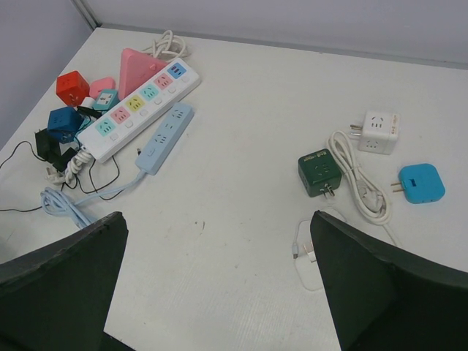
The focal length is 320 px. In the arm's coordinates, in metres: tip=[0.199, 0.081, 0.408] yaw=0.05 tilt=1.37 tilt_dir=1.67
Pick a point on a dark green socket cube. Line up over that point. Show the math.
Dark green socket cube: pixel (318, 168)
Where the gripper would land: (280, 305)
Gap right in the image: about 0.082 m
Gap up in the image: about 0.203 m
Image right, in the arm's axes = (cos(yaw), sin(yaw)) = (cos(0.05), sin(0.05)) = (0.999, 0.050)
Image up, in the arm's axes = (-sin(yaw), cos(yaw)) = (-0.050, 0.999)
Move = gap right * image right + gap up * image up = 0.082 * (0.999, 0.050) + 0.203 * (-0.050, 0.999) = (0.072, 0.207) m
Target = tip + move = (0.199, 0.081) + (0.072, 0.207) = (0.271, 0.288) m
Distance to move = sqrt(0.072^2 + 0.207^2) = 0.219 m
Lined up before the move (within 0.02 m)? 0.219 >= 0.02, so no
